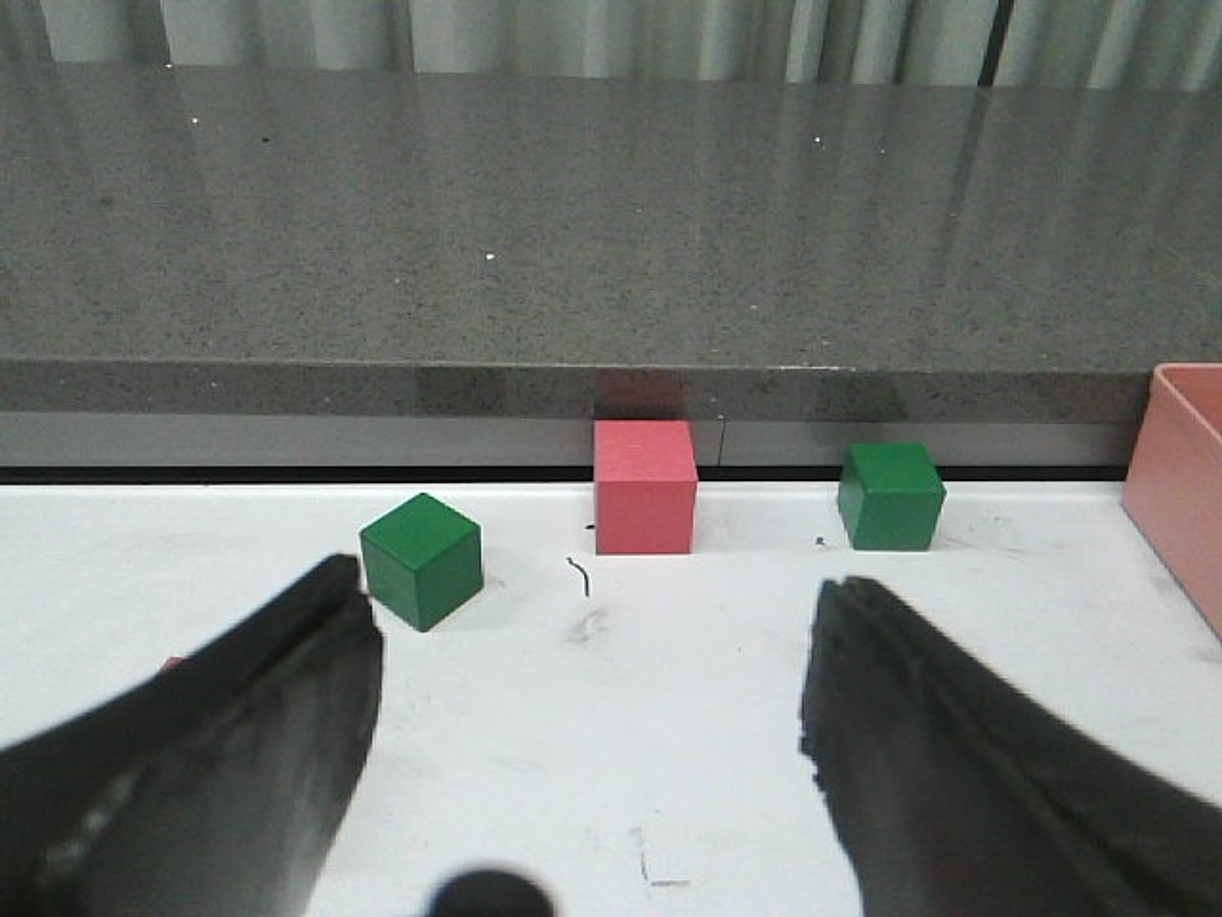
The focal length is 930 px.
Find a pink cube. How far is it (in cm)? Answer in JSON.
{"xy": [642, 457], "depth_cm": 55.8}
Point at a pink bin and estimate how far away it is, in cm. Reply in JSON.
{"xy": [1173, 486], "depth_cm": 56.6}
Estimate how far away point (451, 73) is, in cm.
108.4
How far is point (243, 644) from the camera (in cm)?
8.8
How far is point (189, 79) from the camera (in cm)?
101.7
